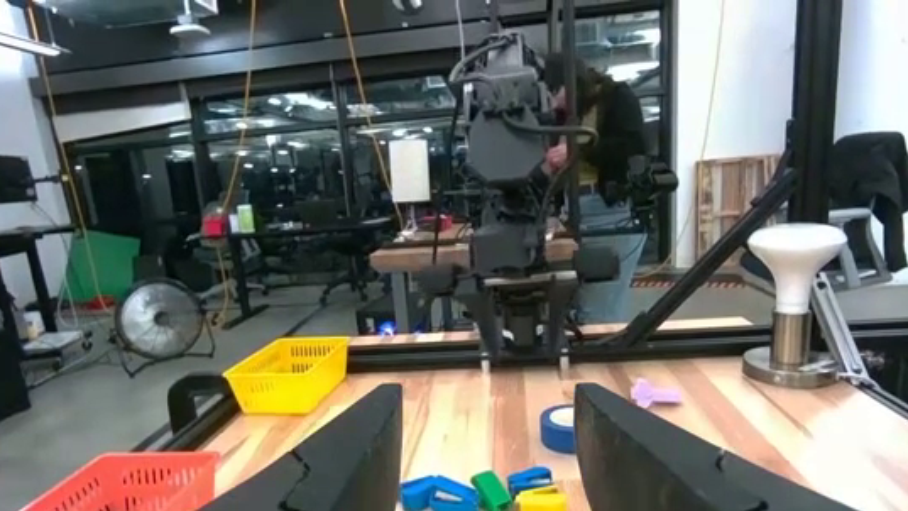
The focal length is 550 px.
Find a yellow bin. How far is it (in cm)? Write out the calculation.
Location: (281, 381)
Endpoints: (225, 375), (344, 375)
Apparent span = 344 − 225 = 119 px
Real span ≈ 15.3 cm
Depth = focal length × real span ÷ apparent span = 550 × 15.3 ÷ 119 = 70.7 cm
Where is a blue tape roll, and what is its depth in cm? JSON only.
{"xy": [557, 420], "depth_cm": 56.1}
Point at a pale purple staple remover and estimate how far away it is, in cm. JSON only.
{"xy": [653, 391], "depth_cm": 62.8}
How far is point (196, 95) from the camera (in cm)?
466.0
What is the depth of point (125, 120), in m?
4.71
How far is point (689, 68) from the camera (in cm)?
438.7
